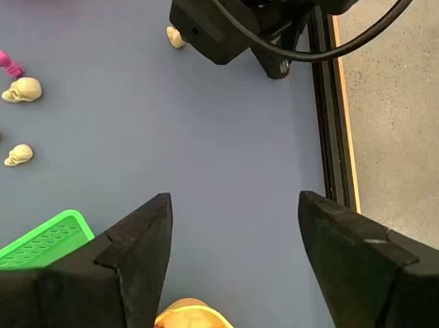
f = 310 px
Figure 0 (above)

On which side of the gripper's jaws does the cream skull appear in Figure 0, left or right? left
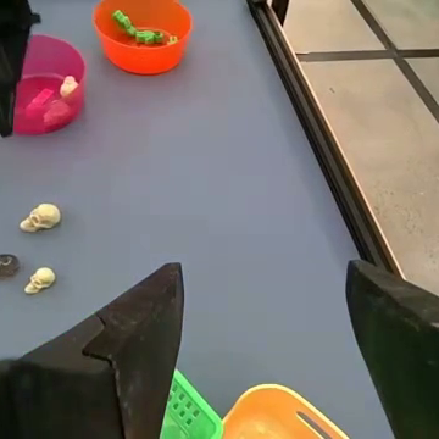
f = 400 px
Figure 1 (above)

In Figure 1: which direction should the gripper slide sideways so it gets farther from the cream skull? right
